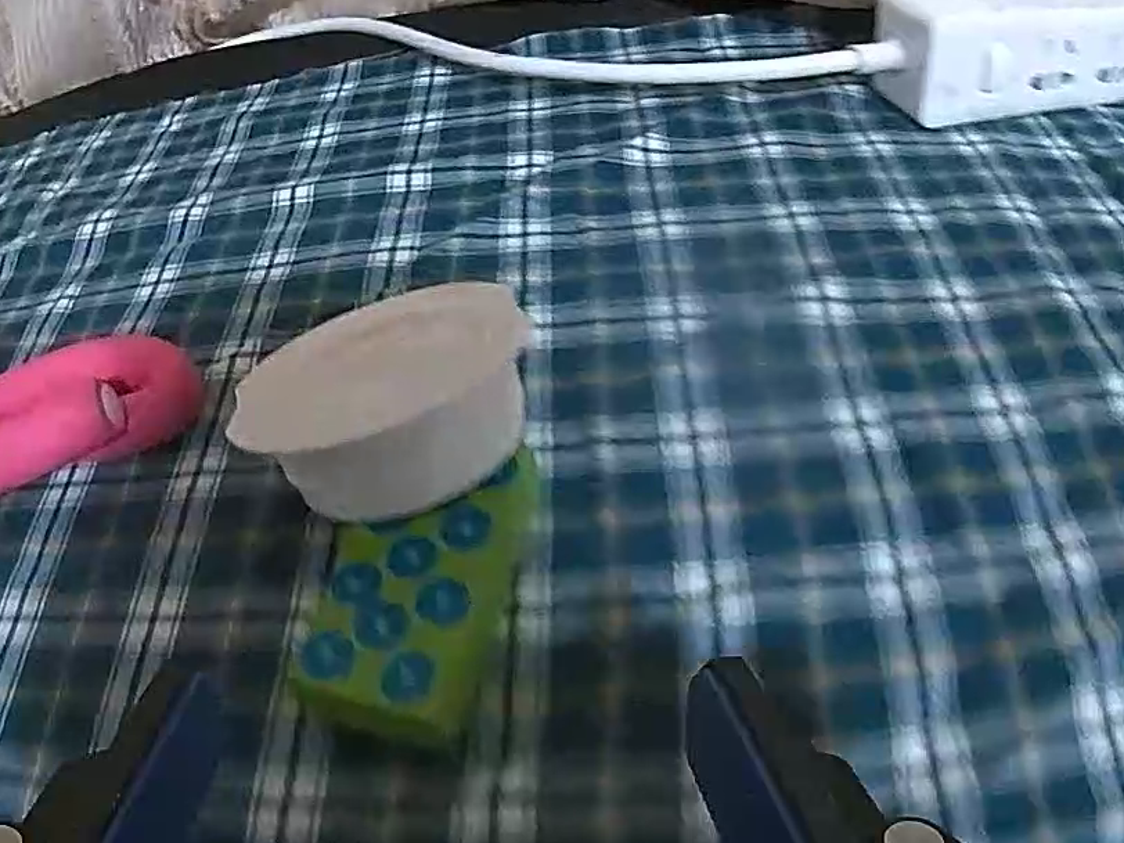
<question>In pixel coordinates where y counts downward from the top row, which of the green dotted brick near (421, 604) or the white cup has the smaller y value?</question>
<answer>the white cup</answer>
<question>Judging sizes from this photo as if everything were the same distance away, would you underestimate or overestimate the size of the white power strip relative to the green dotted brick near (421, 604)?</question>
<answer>underestimate</answer>
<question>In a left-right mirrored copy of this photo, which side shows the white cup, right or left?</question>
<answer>right</answer>
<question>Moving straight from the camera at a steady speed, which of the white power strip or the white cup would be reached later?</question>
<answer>the white power strip</answer>
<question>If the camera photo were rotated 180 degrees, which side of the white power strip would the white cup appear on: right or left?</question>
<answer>right</answer>
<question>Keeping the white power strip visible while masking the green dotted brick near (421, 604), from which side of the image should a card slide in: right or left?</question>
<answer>left</answer>
